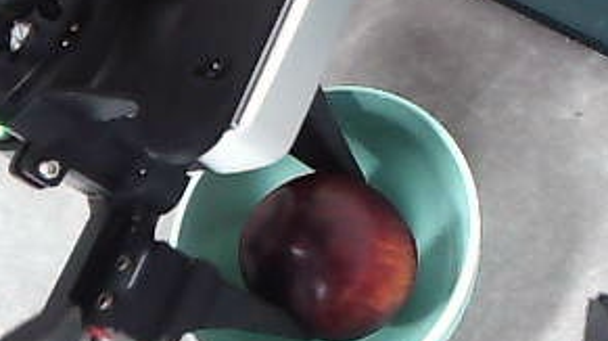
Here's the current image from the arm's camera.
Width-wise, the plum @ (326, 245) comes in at 5.7 cm.
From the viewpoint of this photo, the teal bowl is 33.7 cm away.
